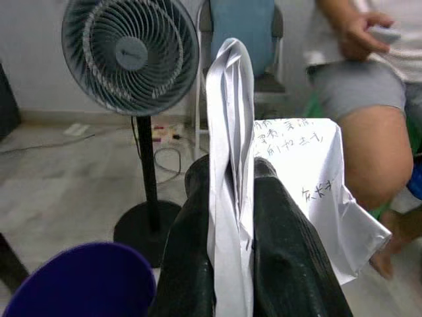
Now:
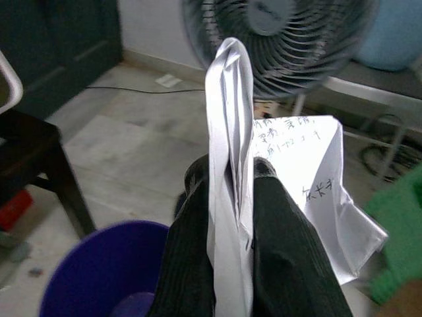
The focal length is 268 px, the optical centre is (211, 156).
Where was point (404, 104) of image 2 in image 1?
[269, 98]
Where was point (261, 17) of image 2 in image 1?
[128, 59]
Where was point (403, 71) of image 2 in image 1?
[263, 75]
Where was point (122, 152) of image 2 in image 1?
[46, 207]
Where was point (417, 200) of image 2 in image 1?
hidden
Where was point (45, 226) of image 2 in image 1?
out of view
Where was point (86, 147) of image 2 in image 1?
[3, 214]
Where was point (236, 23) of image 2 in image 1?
[112, 66]
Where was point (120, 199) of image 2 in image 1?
[56, 250]
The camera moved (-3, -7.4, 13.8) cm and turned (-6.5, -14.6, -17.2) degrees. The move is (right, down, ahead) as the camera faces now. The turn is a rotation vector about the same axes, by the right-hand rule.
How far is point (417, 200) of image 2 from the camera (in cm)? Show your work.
Same point in image 1: hidden, so can't triangulate
Estimated depth ~ 75.0 cm
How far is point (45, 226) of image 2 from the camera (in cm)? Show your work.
Same point in image 1: out of view, so can't triangulate
Estimated depth ~ 85.0 cm
